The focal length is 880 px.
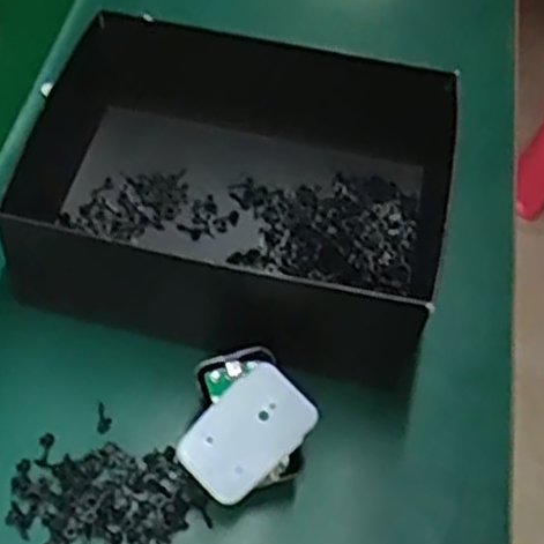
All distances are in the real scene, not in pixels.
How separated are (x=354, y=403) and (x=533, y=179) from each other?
1.197m

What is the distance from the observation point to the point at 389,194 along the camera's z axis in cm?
59.5

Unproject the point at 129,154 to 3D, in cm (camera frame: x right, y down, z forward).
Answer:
(-9.7, -8.1, 59.8)

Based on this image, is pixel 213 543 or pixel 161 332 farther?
pixel 161 332

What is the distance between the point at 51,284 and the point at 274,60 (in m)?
0.205

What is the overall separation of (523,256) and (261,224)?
1059mm

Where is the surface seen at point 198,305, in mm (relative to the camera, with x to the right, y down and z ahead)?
(-41, 18, 481)

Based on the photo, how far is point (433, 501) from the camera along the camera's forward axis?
47.6 cm

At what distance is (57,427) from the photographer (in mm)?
474

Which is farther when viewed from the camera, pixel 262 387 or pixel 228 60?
pixel 228 60

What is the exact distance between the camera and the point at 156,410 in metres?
0.487

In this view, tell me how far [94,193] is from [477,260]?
25.0 centimetres

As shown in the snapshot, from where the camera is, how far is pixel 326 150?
60.9cm

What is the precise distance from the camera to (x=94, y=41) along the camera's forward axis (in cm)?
58.3

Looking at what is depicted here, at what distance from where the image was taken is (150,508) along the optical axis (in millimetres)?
450

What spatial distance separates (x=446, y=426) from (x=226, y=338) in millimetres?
133

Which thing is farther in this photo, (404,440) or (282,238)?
(282,238)

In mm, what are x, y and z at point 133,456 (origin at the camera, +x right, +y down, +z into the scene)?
(-74, 99, 467)

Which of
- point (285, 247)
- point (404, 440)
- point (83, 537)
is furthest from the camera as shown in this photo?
point (285, 247)

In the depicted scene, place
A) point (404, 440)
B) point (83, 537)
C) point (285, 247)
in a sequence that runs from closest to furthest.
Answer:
point (83, 537) < point (404, 440) < point (285, 247)

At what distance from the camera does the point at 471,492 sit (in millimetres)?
481

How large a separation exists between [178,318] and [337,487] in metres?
0.127

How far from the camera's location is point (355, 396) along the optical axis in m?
0.497
